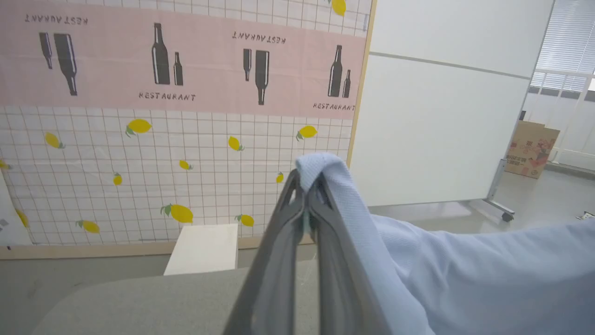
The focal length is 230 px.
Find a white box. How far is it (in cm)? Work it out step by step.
Pixel: (202, 248)
Edge pixels: (173, 250), (238, 247)
Apparent size = sqrt((238 - 173)^2 + (250 - 247)^2) = 65 px
Real size ≈ 22.8 cm
Distance = focal length * real size / apparent size = 230 * 22.8 / 65 = 80.7 cm
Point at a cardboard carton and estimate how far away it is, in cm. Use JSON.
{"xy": [529, 148], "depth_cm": 226.6}
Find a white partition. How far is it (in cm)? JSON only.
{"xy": [441, 116], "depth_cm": 121.0}
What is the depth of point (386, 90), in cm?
108.9
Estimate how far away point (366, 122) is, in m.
1.12
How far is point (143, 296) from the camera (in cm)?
40.3
